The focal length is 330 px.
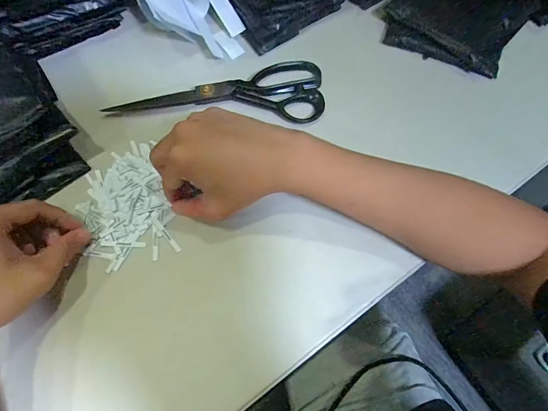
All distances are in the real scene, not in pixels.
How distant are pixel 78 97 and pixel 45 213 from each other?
0.152 meters

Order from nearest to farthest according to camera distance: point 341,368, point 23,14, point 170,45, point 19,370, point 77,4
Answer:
point 19,370
point 23,14
point 77,4
point 170,45
point 341,368

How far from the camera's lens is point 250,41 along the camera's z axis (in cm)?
41.1

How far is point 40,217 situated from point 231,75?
0.254 meters

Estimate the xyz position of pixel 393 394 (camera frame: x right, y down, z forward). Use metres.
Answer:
(0.156, 0.248, 0.448)

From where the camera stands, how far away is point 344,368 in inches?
18.32

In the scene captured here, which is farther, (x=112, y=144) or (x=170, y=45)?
(x=170, y=45)

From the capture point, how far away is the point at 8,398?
27.2 cm

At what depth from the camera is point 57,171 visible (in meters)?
0.334

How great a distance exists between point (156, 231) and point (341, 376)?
1.070 ft

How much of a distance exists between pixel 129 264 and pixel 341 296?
0.207 m

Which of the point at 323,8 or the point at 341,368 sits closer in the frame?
the point at 323,8

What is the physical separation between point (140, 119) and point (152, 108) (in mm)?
19

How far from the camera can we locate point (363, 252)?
33.7cm

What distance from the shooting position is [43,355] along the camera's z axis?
0.286m

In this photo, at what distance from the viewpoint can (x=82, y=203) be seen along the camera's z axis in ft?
1.093

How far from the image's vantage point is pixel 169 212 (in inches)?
13.32

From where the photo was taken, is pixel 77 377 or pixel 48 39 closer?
pixel 77 377

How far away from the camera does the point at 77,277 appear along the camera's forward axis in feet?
1.019

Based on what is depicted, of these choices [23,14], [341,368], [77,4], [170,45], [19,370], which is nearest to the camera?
[19,370]

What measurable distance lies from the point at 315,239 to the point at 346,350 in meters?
0.225

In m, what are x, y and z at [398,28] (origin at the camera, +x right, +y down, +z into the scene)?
(0.154, -0.221, 0.426)

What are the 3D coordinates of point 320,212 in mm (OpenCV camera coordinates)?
(48, 7, 345)
